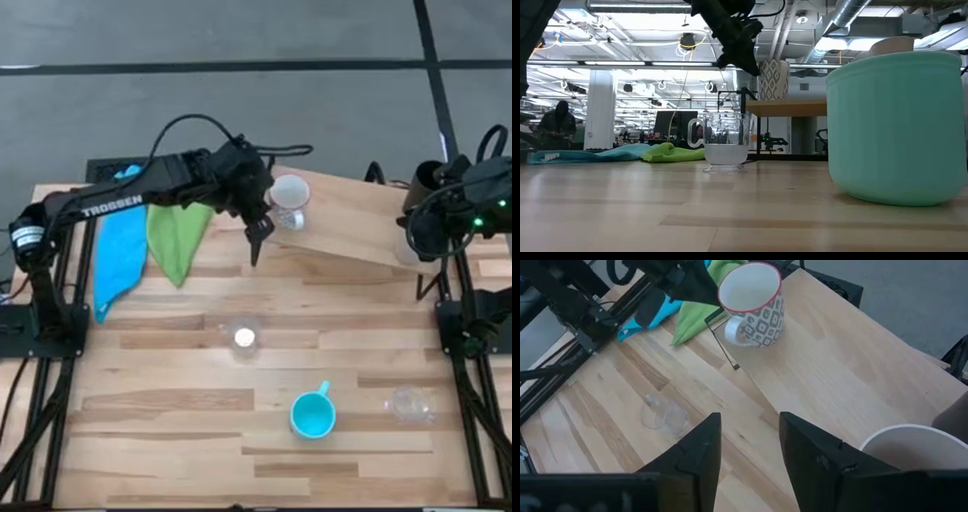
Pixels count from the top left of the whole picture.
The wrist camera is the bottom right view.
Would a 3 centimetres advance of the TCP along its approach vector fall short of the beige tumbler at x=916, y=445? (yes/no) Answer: Yes.
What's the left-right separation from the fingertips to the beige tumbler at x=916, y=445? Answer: 5.6 inches to the right or so.
